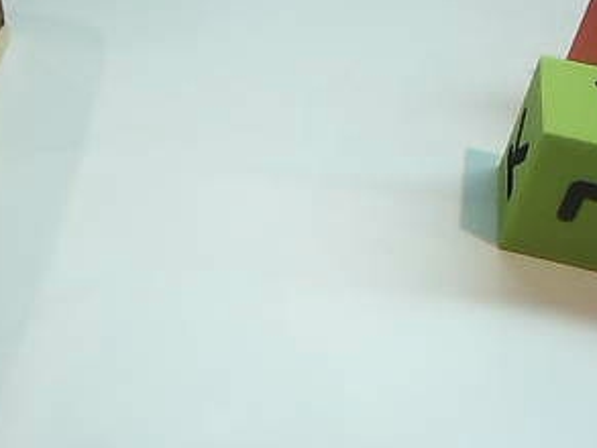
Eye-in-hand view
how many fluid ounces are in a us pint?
there are 16 us fluid ounces in a us pint.
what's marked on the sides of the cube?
black characters or symbols
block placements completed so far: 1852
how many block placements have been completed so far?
1852 block placements have been completed so far.
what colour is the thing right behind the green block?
red or reddish-brown
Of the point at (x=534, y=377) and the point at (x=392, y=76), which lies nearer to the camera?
The point at (x=534, y=377).
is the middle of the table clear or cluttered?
the middle of the table is clear.
